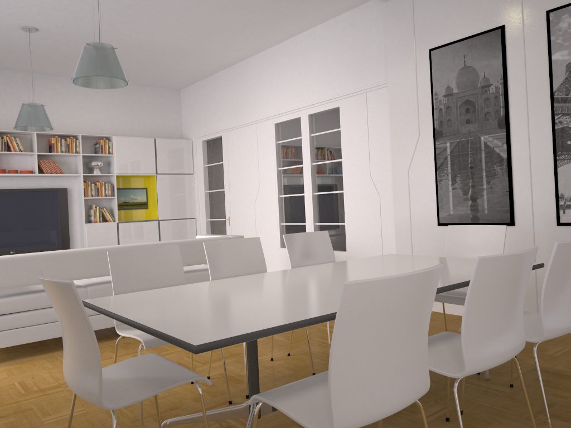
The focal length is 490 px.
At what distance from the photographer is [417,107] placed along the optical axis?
16.8 feet

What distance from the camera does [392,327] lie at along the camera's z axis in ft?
5.11

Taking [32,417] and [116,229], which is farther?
[116,229]

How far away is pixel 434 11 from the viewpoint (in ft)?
16.2

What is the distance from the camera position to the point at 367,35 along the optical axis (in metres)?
5.83

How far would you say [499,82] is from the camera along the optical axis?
441cm

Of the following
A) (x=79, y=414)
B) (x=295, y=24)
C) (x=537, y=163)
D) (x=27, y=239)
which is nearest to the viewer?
(x=79, y=414)

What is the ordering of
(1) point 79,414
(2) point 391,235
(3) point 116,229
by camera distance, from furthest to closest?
(3) point 116,229, (2) point 391,235, (1) point 79,414

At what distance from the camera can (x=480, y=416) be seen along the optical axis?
2591 mm

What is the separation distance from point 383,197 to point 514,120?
178 centimetres

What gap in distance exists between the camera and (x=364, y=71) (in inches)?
232

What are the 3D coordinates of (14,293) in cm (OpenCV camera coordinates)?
(-228, 76, 415)

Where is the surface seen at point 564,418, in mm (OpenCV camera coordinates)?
(1420, 1095, 2521)

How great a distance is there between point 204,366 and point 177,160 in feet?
19.6

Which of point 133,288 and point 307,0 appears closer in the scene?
point 133,288

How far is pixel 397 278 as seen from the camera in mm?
1483

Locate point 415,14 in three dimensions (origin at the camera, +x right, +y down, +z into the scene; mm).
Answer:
(1339, -1957, 5105)

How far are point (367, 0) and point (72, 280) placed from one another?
4.40m

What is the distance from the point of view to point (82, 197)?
806cm

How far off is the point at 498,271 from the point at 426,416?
1.13 m

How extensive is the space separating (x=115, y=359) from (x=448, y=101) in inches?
147

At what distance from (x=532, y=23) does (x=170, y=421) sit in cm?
411
